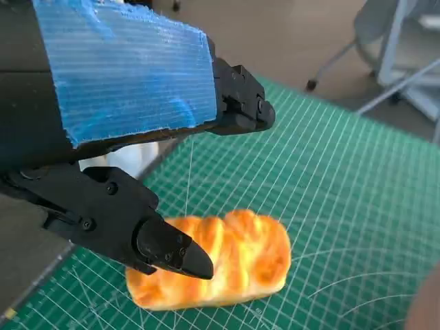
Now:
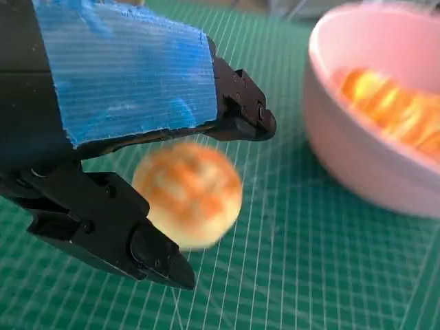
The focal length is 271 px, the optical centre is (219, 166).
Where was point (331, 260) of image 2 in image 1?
out of view
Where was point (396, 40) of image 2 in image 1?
out of view
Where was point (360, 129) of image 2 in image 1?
out of view
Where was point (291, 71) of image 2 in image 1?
[403, 214]
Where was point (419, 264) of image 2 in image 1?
out of view
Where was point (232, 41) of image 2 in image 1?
[329, 151]
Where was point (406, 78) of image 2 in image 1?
out of view
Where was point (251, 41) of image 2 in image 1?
[355, 155]
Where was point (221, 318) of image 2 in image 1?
out of view
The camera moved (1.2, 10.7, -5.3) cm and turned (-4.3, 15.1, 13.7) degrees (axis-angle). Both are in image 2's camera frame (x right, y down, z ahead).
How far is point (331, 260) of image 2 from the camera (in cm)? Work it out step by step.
Match in image 1: out of view, so can't triangulate
Depth ~ 19.4 cm
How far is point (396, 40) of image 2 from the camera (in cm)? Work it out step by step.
Match in image 1: out of view, so can't triangulate
Depth ~ 24.3 cm
